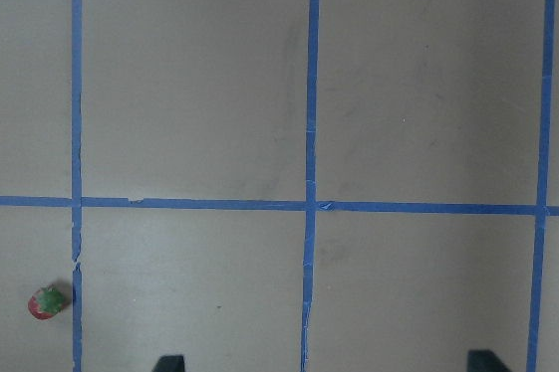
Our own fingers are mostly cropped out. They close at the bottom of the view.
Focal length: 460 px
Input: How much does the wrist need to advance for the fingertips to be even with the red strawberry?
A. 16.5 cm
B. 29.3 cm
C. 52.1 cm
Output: B.
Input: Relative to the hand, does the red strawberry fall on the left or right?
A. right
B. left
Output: B.
